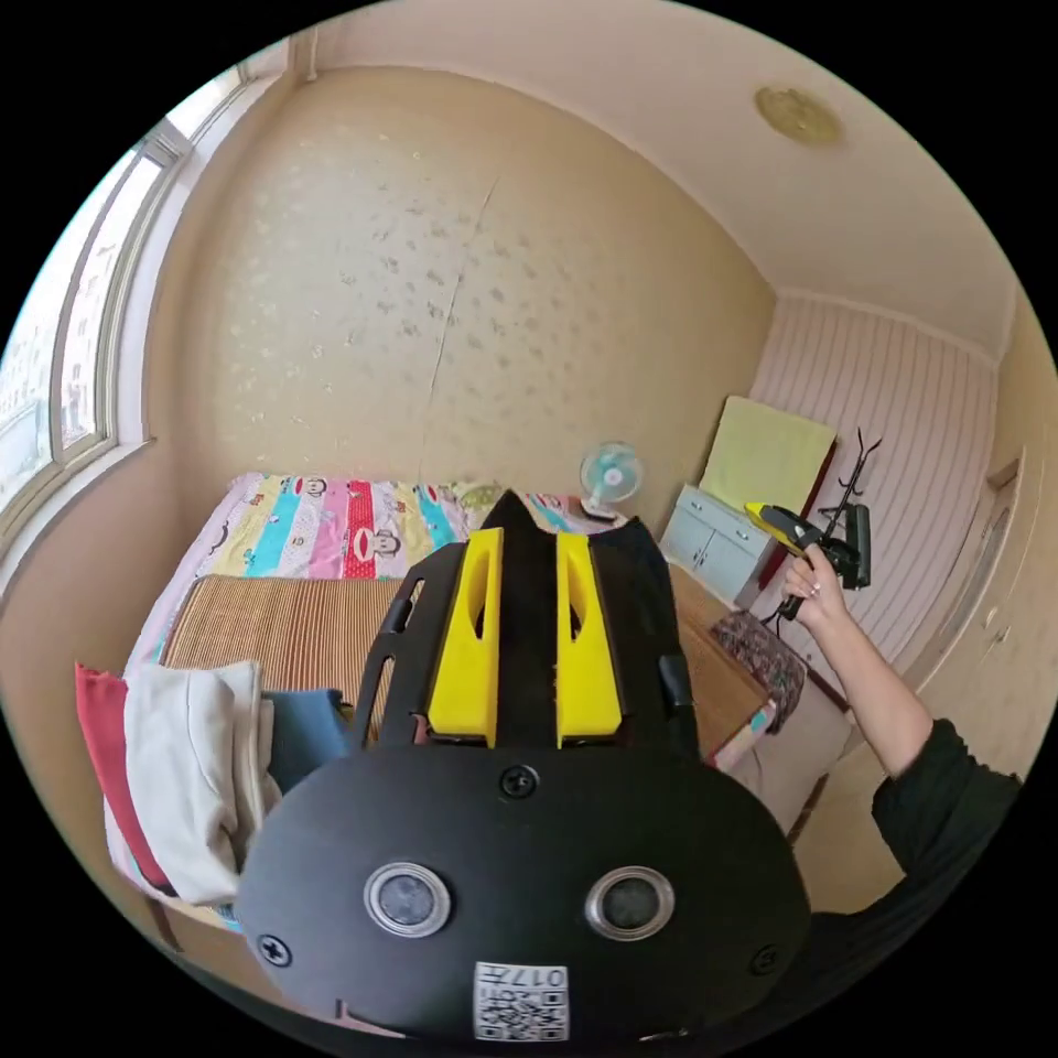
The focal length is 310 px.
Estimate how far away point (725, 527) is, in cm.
219.1
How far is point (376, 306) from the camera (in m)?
1.057
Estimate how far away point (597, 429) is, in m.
1.914
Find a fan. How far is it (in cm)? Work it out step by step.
Position in the image: (612, 472)
Endpoints: (581, 482), (640, 482)
Size in pixels = 640 - 581 = 59 px
True size ≈ 35.2 cm
Depth = focal length × true size / size in pixels = 310 × 35.2 / 59 = 184.9 cm
